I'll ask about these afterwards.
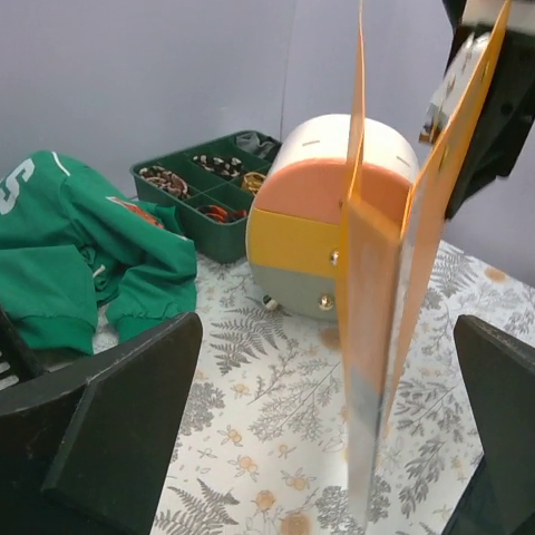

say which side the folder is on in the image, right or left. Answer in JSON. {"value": "right"}
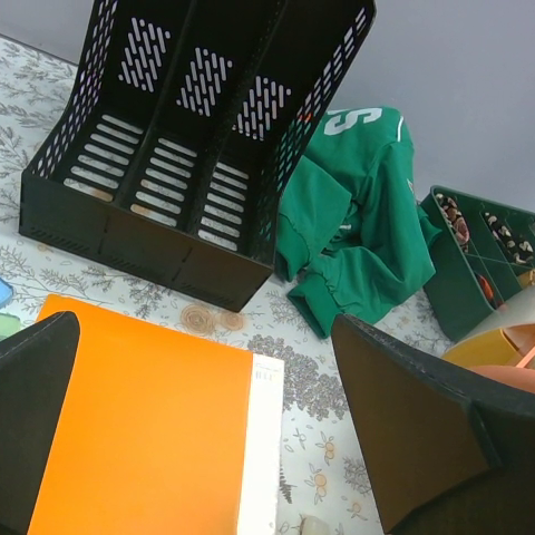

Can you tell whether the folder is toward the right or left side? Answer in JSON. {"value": "left"}
